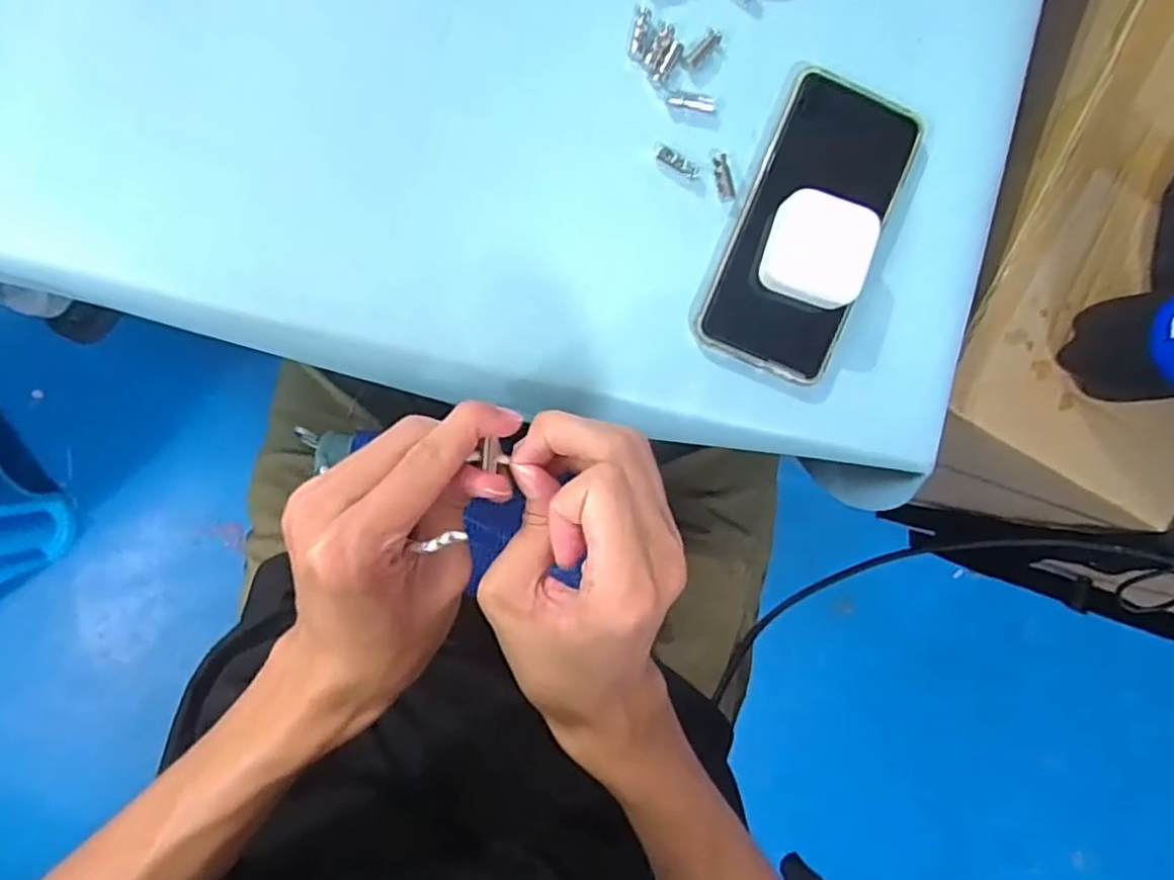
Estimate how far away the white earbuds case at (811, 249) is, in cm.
38.3
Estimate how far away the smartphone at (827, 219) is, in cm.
39.2
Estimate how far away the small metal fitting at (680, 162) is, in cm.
39.0
